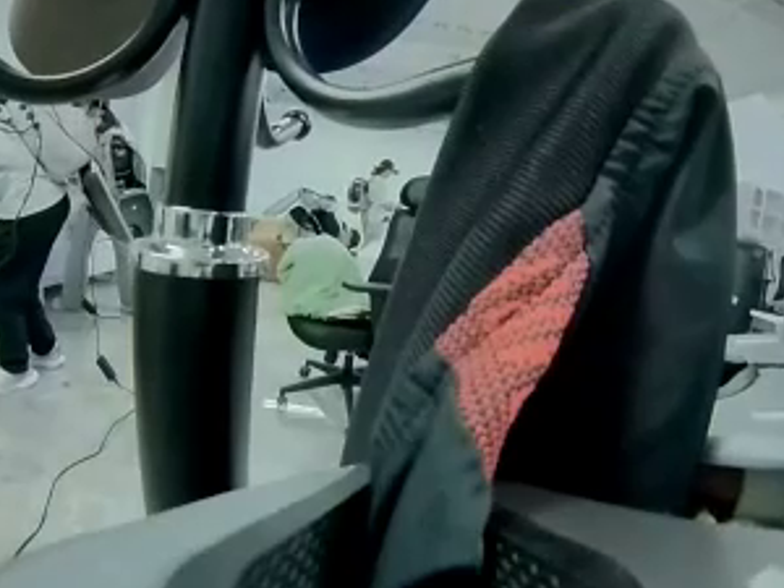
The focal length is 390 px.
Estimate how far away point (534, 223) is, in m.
0.085
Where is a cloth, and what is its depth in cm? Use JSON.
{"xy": [314, 270], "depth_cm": 184.7}
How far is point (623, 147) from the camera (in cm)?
8.1
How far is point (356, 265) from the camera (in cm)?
197.2
